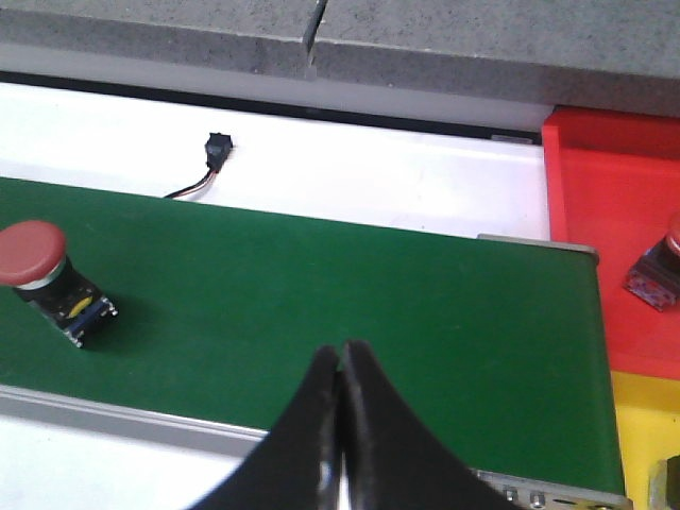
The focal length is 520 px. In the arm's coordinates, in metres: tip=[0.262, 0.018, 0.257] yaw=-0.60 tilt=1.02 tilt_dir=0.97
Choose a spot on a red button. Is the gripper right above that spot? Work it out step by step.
Red button: at (32, 244)
Spot straight below the gripper: below the picture
Error right in the picture ≈ -0.153 m
Error up in the picture ≈ 0.114 m
Picture right, in the arm's axes = (cos(yaw), sin(yaw)) = (cos(-0.60), sin(-0.60)) = (0.825, -0.565)
Picture up, in the arm's axes = (-sin(yaw), cos(yaw)) = (0.565, 0.825)
Move = error right * picture right + error up * picture up = -0.153 * (0.825, -0.565) + 0.114 * (0.565, 0.825) = (-0.062, 0.180) m
New position = tip + move = (0.262, 0.018) + (-0.062, 0.180) = (0.200, 0.198) m
Length of the move = sqrt((-0.062)^2 + 0.180^2) = 0.190 m
Lined up (within 0.02 m)? 0.190 >= 0.02, so no
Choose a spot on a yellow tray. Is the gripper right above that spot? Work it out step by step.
Yellow tray: at (648, 401)
Spot straight below the gripper: below the picture
Error right in the picture ≈ 0.198 m
Error up in the picture ≈ 0.083 m
Picture right, in the arm's axes = (cos(yaw), sin(yaw)) = (cos(-0.60), sin(-0.60)) = (0.825, -0.565)
Picture up, in the arm's axes = (-sin(yaw), cos(yaw)) = (0.565, 0.825)
Move = error right * picture right + error up * picture up = 0.198 * (0.825, -0.565) + 0.083 * (0.565, 0.825) = (0.210, -0.043) m
New position = tip + move = (0.262, 0.018) + (0.210, -0.043) = (0.472, -0.025) m
Length of the move = sqrt(0.210^2 + (-0.043)^2) = 0.214 m
Lined up (within 0.02 m)? 0.214 >= 0.02, so no
